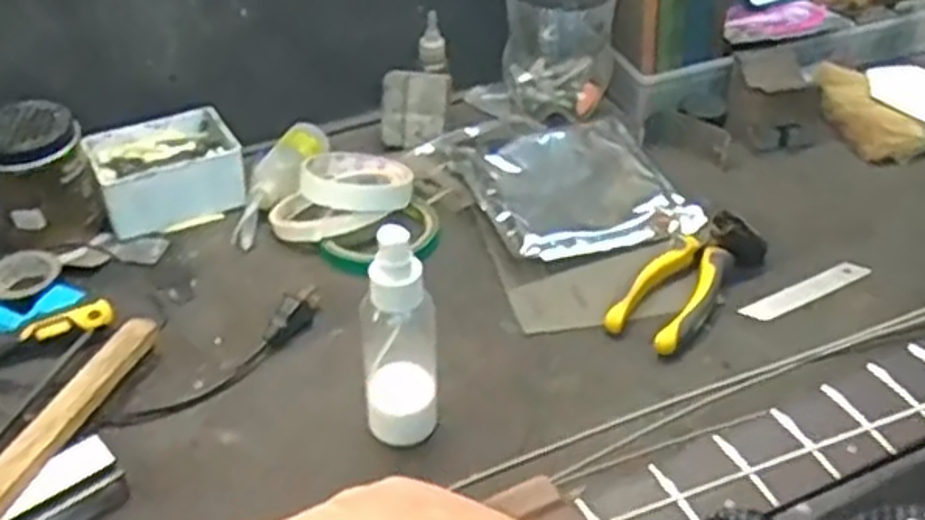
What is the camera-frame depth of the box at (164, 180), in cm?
70.5
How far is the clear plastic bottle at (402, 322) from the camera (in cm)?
50.1
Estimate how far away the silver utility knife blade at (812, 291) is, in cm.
63.5
